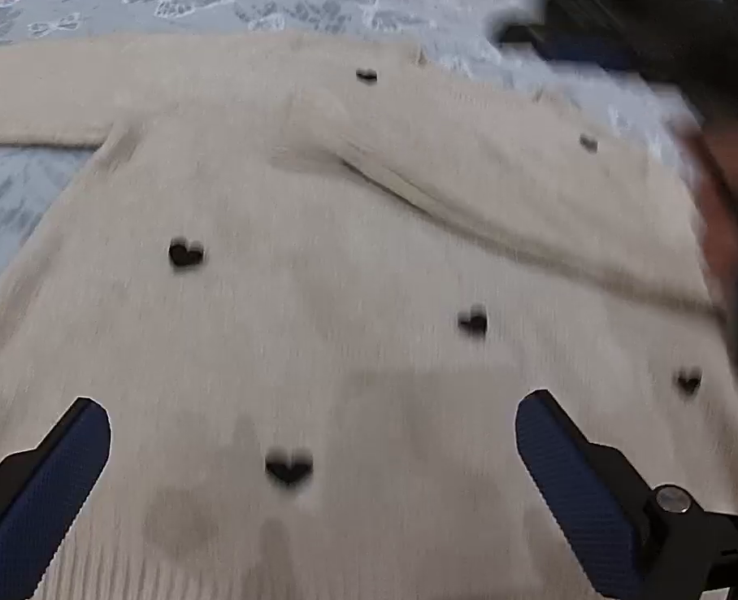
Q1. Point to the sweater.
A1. (310, 309)

